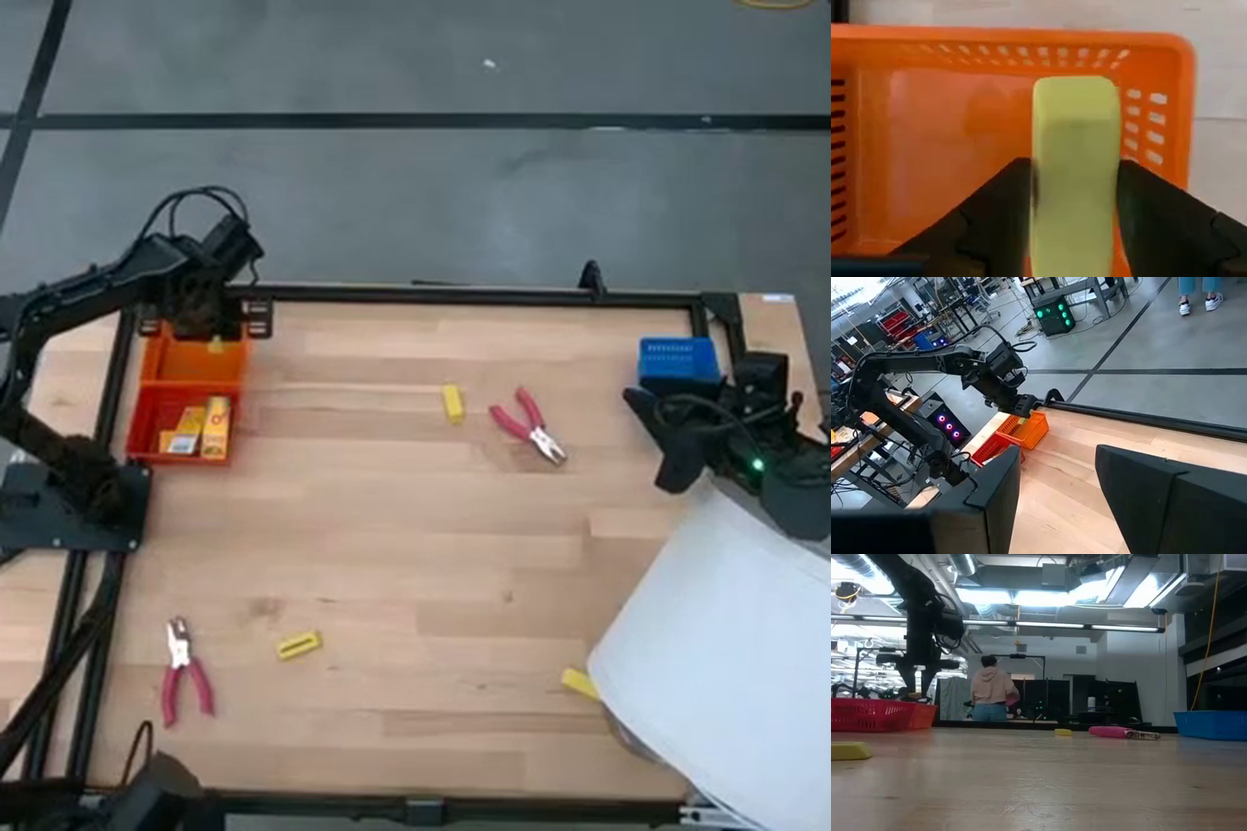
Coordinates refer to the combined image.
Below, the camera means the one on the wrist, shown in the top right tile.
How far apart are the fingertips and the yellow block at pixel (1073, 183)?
0.006 m
